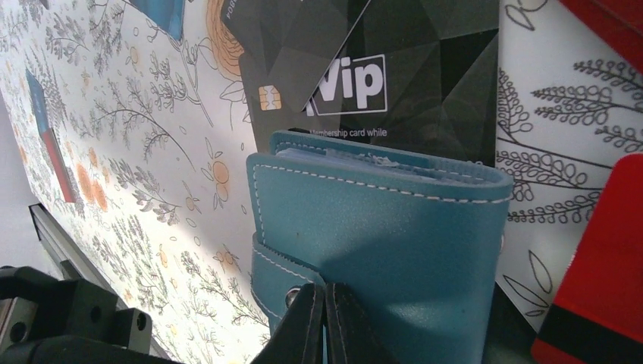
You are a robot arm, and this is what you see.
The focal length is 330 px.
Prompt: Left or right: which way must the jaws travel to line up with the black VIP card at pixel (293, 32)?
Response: left

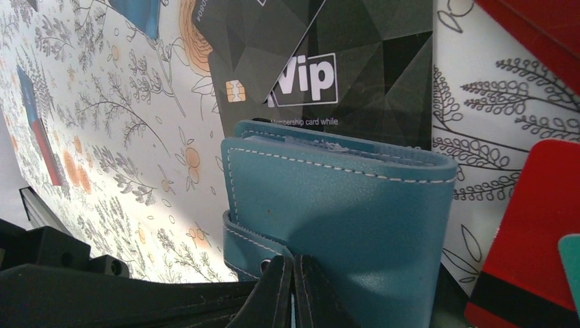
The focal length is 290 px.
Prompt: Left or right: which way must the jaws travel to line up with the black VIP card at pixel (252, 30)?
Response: left

